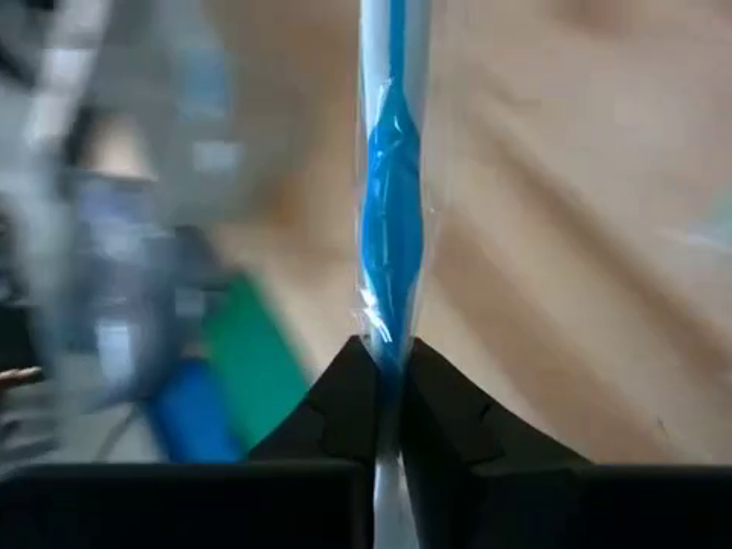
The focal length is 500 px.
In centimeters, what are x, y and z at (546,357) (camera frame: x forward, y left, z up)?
(24.8, -9.0, -4.1)

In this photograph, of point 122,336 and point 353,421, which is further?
point 122,336

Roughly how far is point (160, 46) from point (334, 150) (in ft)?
0.741

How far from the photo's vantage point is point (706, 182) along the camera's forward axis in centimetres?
20.5

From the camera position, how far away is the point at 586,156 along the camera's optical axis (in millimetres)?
234

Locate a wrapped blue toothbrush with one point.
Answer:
(391, 214)

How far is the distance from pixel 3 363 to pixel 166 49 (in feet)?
10.853

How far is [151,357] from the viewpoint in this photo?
466mm

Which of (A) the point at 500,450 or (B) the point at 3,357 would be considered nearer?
(A) the point at 500,450

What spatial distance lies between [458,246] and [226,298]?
222 mm

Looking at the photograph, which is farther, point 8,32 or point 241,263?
point 241,263

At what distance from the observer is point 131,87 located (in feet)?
1.457

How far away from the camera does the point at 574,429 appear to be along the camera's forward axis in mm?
240

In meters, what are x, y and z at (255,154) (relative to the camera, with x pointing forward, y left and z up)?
(0.347, 0.078, 0.085)

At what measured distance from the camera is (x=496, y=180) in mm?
264

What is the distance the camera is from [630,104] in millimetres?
223

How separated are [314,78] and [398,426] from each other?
0.307 m

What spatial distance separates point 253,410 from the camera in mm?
394
